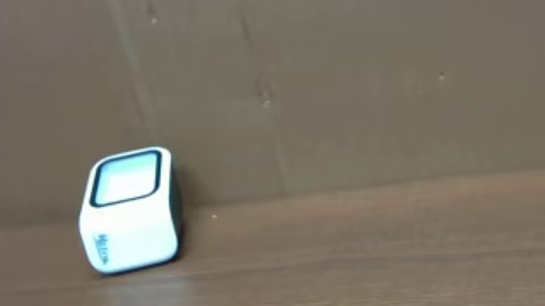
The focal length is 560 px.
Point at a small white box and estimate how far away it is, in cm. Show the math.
Position in the image: (134, 211)
Opposite edges: (79, 218), (177, 204)
Size in the image = sqrt((177 - 79)^2 + (218 - 204)^2) = 99 px
True size: about 9.5 cm
Distance from the camera = focal length * true size / size in the image = 560 * 9.5 / 99 = 53.7 cm
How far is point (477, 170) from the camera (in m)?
0.613
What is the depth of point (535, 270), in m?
0.437
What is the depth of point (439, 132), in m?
0.600
